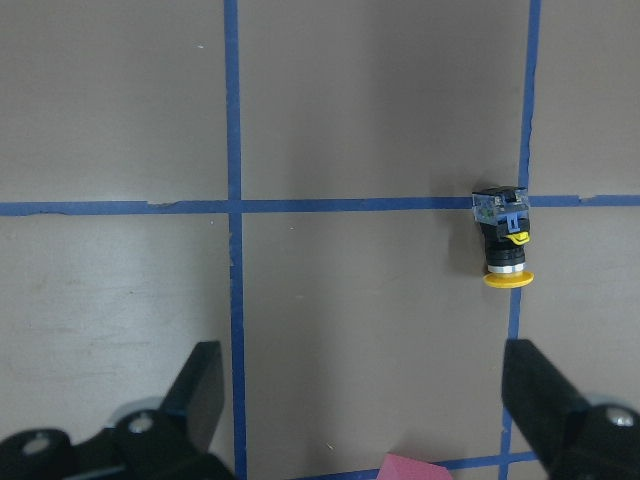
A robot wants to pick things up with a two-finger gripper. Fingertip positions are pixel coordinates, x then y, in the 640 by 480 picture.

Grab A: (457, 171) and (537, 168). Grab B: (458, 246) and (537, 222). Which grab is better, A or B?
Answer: B

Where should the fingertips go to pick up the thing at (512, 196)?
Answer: [[493, 289], [499, 180]]

